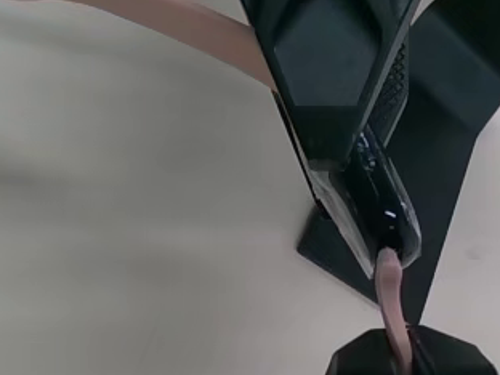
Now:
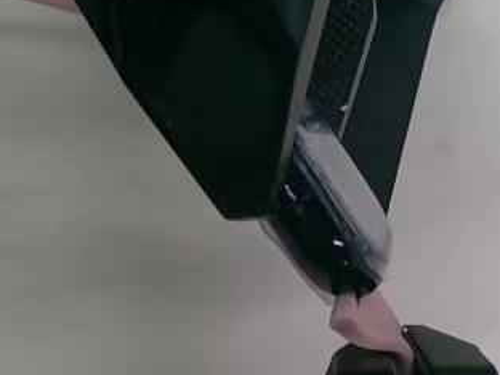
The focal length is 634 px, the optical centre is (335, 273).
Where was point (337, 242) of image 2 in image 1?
moved
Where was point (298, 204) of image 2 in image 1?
moved
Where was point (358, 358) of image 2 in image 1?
on the gripper
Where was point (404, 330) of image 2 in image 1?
on the gripper
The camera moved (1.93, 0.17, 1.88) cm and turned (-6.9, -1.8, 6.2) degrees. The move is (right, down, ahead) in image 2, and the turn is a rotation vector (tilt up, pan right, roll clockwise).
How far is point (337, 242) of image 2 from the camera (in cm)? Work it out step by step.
In image 1: it moved, so can't triangulate
Depth by eye ≈ 8.1 cm
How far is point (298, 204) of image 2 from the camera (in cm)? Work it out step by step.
In image 1: it moved, so can't triangulate
Depth by eye ≈ 7.7 cm
